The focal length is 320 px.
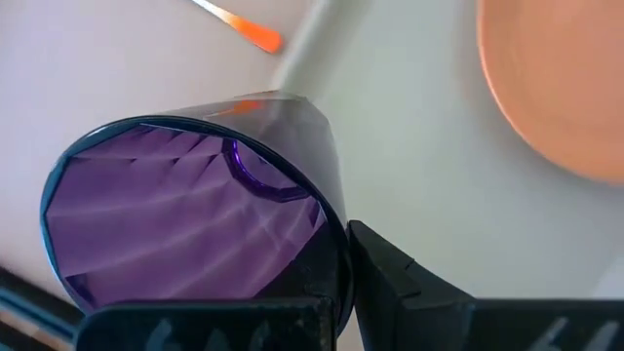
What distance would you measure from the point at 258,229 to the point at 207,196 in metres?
0.03

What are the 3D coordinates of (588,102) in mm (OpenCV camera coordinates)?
(231, -64, 263)

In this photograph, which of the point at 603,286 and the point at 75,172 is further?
the point at 603,286

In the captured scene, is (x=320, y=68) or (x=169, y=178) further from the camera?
(x=320, y=68)

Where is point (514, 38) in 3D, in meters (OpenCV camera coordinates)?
(0.166, -0.117, 0.260)

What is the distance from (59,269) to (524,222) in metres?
0.33

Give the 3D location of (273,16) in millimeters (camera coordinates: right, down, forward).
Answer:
(-36, -143, 277)

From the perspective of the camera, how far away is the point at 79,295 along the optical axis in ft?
0.34

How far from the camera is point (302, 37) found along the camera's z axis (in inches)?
10.83

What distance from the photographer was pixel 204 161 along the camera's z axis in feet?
0.48

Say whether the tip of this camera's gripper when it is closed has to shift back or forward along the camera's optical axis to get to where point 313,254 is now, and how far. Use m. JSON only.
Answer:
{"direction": "back", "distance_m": 0.033}

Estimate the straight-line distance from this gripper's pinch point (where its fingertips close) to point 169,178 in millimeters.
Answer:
77

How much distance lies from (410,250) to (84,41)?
359 mm

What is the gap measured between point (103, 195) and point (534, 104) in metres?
0.31

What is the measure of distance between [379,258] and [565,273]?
0.31 metres

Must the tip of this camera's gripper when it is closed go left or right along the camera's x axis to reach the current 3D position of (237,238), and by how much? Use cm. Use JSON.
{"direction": "left", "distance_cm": 4.6}

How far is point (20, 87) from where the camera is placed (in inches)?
11.73

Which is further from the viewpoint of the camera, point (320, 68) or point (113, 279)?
point (320, 68)

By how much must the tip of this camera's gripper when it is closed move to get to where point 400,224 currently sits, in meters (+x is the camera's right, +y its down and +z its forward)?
(0.068, 0.023, 0.180)

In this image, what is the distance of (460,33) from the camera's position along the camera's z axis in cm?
26.4

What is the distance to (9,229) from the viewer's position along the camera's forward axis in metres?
0.32

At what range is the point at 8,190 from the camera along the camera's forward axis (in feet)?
1.03

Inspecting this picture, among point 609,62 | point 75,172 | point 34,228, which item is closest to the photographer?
point 75,172

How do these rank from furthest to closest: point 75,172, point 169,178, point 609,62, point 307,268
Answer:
point 609,62 → point 169,178 → point 75,172 → point 307,268

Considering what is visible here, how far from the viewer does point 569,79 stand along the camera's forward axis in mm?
263

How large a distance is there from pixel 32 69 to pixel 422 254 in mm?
405

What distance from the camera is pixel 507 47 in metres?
0.26
